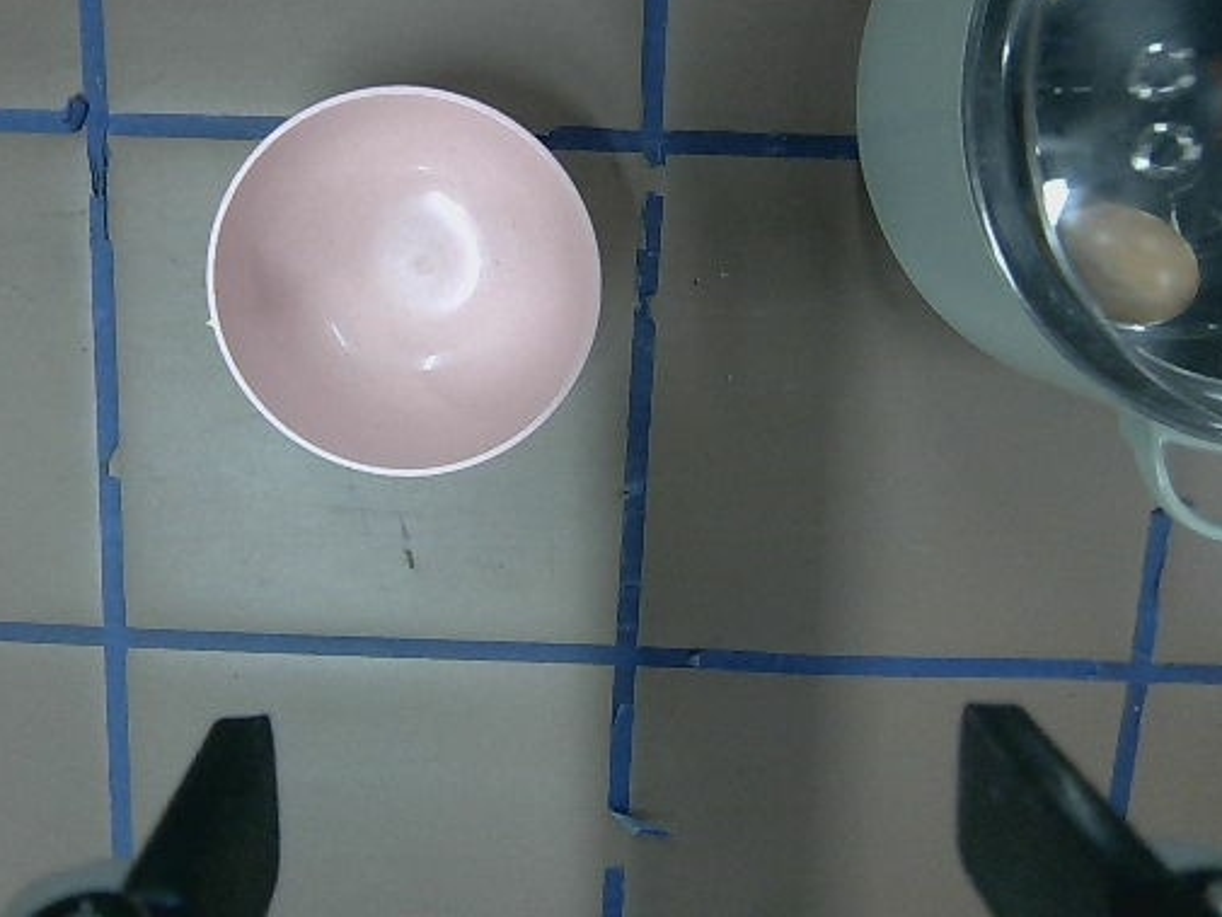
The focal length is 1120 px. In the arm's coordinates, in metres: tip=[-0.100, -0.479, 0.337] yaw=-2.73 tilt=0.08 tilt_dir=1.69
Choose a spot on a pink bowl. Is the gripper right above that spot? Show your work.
Pink bowl: at (405, 264)
Where the gripper would land: (570, 362)
Error right in the image ≈ -0.070 m
Error up in the image ≈ 0.032 m
Image right, in the arm's axes = (cos(yaw), sin(yaw)) = (cos(-2.73), sin(-2.73)) = (-0.916, -0.400)
Image up, in the arm's axes = (-sin(yaw), cos(yaw)) = (0.400, -0.916)
Move = error right × image right + error up × image up = -0.070 × (-0.916, -0.400) + 0.032 × (0.400, -0.916) = (0.077, -0.001) m
Target = tip + move = (-0.100, -0.479) + (0.077, -0.001) = (-0.023, -0.480) m
Distance to move = √(0.077² + (-0.001)²) = 0.077 m
Lined up (within 0.02 m)? 0.077 ≥ 0.02, so no
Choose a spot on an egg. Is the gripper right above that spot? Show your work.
Egg: at (1131, 257)
Where the gripper would land: (570, 362)
Error right in the image ≈ 0.210 m
Error up in the image ≈ 0.038 m
Image right, in the arm's axes = (cos(yaw), sin(yaw)) = (cos(-2.73), sin(-2.73)) = (-0.916, -0.400)
Image up, in the arm's axes = (-sin(yaw), cos(yaw)) = (0.400, -0.916)
Move = error right × image right + error up × image up = 0.210 × (-0.916, -0.400) + 0.038 × (0.400, -0.916) = (-0.177, -0.119) m
Target = tip + move = (-0.100, -0.479) + (-0.177, -0.119) = (-0.277, -0.598) m
Distance to move = √((-0.177)² + (-0.119)²) = 0.213 m
Lined up (within 0.02 m)? 0.213 ≥ 0.02, so no
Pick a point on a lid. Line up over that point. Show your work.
Lid: at (1131, 22)
Where the gripper would land: (570, 362)
Error right in the image ≈ 0.214 m
Error up in the image ≈ 0.125 m
Image right, in the arm's axes = (cos(yaw), sin(yaw)) = (cos(-2.73), sin(-2.73)) = (-0.916, -0.400)
Image up, in the arm's axes = (-sin(yaw), cos(yaw)) = (0.400, -0.916)
Move = error right × image right + error up × image up = 0.214 × (-0.916, -0.400) + 0.125 × (0.400, -0.916) = (-0.146, -0.200) m
Target = tip + move = (-0.100, -0.479) + (-0.146, -0.200) = (-0.246, -0.679) m
Distance to move = √((-0.146)² + (-0.200)²) = 0.248 m
Already lined up (within 0.02 m)? 0.248 ≥ 0.02, so no
